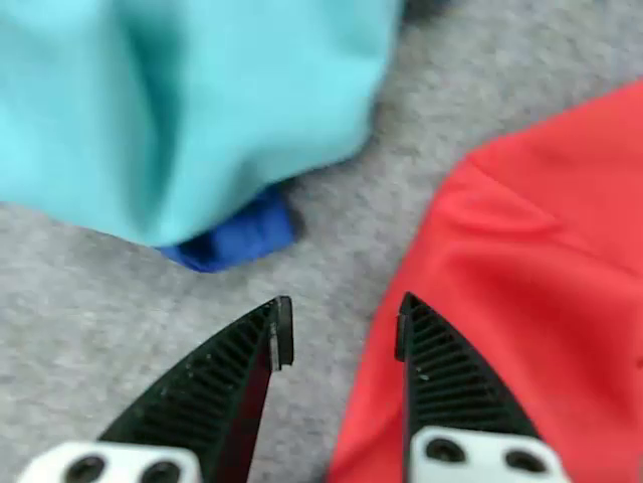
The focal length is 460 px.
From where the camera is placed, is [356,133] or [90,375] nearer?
[356,133]

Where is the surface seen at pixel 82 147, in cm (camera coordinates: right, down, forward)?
(-5.2, -2.0, 10.6)

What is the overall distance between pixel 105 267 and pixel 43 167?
6.5cm

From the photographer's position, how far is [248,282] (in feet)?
0.566

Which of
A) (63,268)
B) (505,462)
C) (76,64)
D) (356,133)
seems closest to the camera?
(505,462)

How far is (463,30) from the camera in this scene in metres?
0.174

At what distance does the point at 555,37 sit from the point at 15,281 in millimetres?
221

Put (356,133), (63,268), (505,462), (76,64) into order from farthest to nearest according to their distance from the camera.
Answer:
(63,268) → (356,133) → (76,64) → (505,462)

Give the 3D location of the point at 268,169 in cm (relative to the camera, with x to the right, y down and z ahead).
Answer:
(-1.1, -1.9, 13.0)

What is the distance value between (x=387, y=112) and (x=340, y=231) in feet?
0.160

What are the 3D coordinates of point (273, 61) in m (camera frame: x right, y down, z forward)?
(-0.009, -0.043, 0.115)

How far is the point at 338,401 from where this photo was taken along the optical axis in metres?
0.179

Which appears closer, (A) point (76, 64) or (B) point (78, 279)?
(A) point (76, 64)

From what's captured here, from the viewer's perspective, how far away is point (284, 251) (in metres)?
0.173

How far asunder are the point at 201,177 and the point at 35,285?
89 mm

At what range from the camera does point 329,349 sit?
0.177m

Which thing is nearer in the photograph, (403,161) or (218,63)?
(218,63)

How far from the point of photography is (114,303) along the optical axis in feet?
0.553

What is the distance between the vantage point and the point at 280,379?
0.578ft

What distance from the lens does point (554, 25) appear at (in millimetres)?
177

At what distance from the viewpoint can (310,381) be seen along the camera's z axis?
0.177 metres

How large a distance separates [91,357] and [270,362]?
0.087 m

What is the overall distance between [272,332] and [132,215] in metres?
0.048
